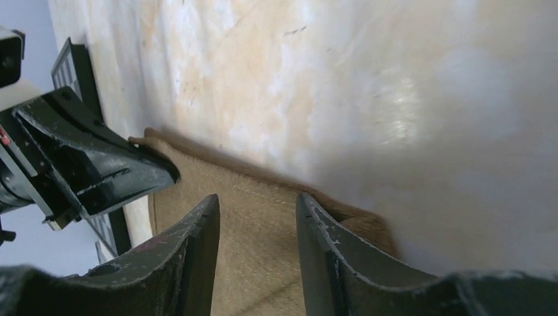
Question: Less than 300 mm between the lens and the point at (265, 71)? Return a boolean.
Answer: True

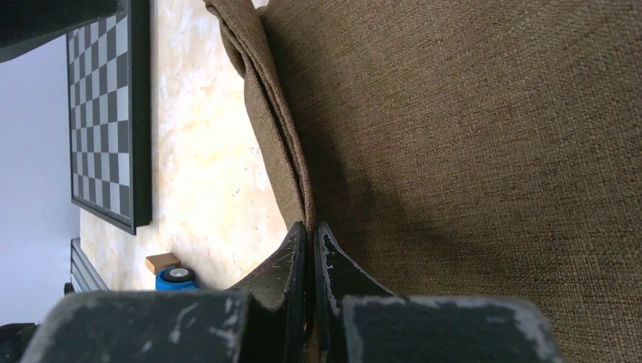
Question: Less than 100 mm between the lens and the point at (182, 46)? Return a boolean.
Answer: False

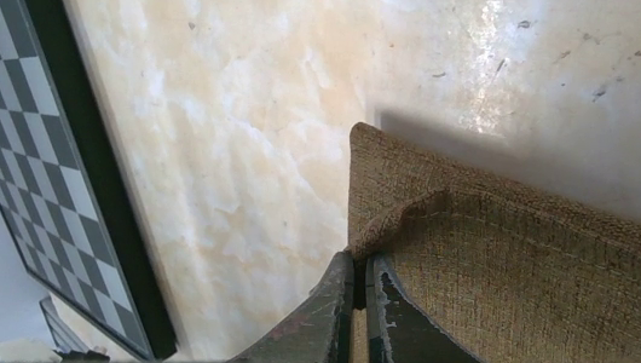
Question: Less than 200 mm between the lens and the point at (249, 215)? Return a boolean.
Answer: False

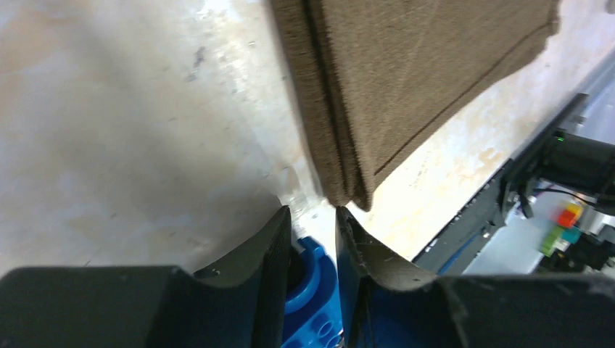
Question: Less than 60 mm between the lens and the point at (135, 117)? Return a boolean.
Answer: False

